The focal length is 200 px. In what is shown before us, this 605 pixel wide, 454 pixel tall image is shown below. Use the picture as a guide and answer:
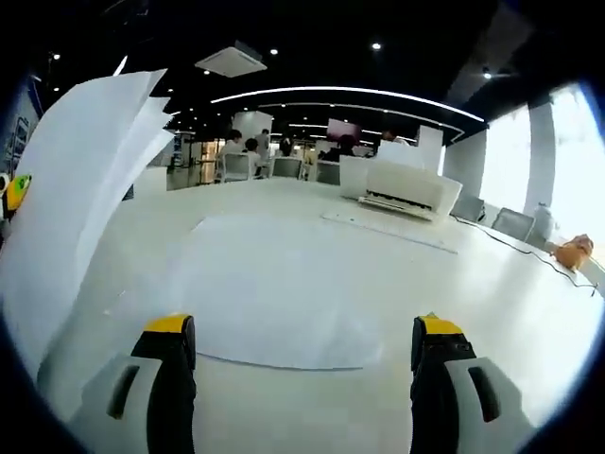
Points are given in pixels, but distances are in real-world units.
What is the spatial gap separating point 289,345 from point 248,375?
3.3 centimetres

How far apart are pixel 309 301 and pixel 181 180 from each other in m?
4.96

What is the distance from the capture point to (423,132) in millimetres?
4296

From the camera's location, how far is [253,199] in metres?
0.48

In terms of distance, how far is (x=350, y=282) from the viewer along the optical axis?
0.610ft

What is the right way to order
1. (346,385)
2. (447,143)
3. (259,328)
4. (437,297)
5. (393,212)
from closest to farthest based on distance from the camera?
1. (346,385)
2. (259,328)
3. (437,297)
4. (393,212)
5. (447,143)

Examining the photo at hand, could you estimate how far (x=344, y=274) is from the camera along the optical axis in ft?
0.65

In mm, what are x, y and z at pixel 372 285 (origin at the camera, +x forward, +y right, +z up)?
(183, 69, -55)

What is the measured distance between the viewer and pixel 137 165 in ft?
0.34

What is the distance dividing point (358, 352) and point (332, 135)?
124.72 inches

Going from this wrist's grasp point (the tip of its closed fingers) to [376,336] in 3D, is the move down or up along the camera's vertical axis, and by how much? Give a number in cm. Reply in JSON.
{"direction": "down", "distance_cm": 1.9}

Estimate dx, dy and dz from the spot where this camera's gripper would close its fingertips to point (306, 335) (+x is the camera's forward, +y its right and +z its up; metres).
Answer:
(-0.011, -0.009, -0.013)

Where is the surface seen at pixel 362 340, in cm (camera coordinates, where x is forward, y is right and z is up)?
(11.5, 4.0, -7.4)

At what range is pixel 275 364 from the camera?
9.2 centimetres

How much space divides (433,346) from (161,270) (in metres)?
0.21

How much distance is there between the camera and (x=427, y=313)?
0.14m

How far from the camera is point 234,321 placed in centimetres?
11.9

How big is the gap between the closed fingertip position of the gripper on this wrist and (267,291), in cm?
5.1

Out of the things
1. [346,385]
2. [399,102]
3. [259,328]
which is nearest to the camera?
[346,385]

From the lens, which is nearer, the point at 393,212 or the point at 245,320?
the point at 245,320

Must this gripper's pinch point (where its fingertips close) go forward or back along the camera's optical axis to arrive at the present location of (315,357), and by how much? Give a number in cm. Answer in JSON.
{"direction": "back", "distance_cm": 2.8}

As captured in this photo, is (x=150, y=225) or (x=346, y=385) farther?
(x=150, y=225)

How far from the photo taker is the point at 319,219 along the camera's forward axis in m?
0.38

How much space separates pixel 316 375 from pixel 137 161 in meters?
0.18

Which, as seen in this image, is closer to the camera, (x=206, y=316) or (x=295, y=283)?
(x=206, y=316)

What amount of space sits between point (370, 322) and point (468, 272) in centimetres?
21.8

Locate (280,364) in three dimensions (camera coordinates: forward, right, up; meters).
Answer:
(0.092, -0.013, -0.075)
